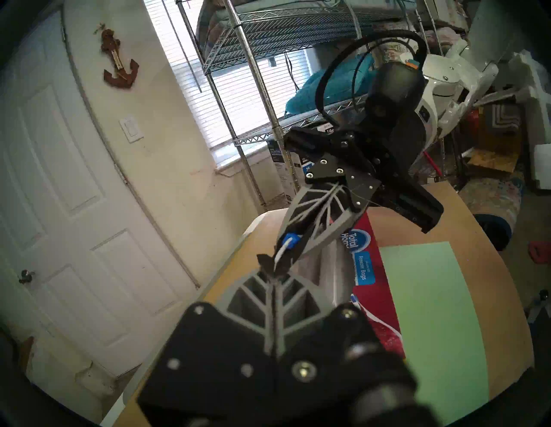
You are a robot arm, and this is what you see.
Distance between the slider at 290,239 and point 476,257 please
11.0 inches
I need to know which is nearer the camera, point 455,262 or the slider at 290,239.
the slider at 290,239
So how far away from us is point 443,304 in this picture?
8.1 inches
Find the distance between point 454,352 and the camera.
6.2 inches
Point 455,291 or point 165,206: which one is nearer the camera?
point 455,291
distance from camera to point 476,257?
9.3 inches
